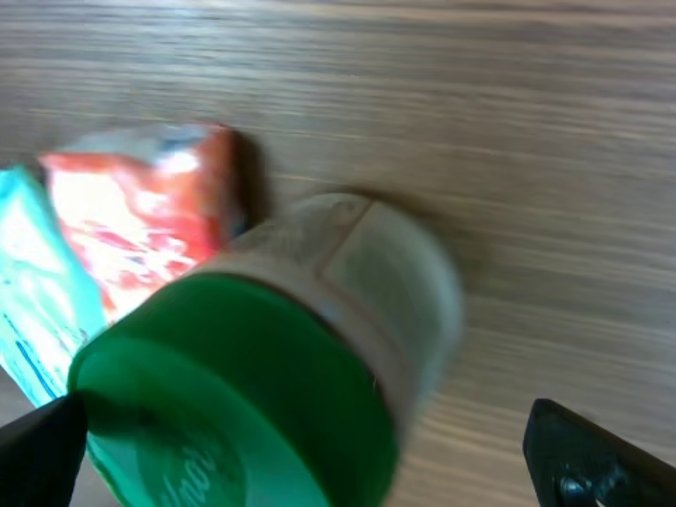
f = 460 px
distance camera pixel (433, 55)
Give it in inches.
Roughly 4.8 inches
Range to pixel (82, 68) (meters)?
Roughly 0.143 meters
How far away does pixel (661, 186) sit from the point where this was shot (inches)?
Roughly 5.0 inches
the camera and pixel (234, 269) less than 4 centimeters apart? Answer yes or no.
No
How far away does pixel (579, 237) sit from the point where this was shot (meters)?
Roughly 0.139 meters
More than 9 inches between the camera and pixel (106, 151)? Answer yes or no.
No
